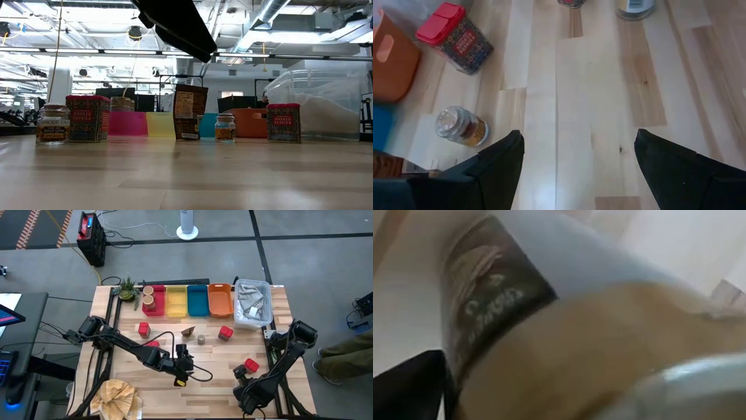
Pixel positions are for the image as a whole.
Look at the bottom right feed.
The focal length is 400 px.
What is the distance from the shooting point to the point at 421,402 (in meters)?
0.09

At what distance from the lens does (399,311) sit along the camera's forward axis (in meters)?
0.15

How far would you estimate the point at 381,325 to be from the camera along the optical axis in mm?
151

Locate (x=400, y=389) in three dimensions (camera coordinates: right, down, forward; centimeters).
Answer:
(-3.2, 1.5, 7.9)

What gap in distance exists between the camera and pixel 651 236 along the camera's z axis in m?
0.17

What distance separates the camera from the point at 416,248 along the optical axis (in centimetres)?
14.3

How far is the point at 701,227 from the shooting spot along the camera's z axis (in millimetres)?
173

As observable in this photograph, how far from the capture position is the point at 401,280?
0.15m

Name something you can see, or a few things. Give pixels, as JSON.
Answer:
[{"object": "glass spice jar", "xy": [625, 347]}]

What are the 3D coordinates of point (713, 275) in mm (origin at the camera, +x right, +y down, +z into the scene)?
(69, -18, 184)

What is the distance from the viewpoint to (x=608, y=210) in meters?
0.16

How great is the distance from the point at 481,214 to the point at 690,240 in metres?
0.09
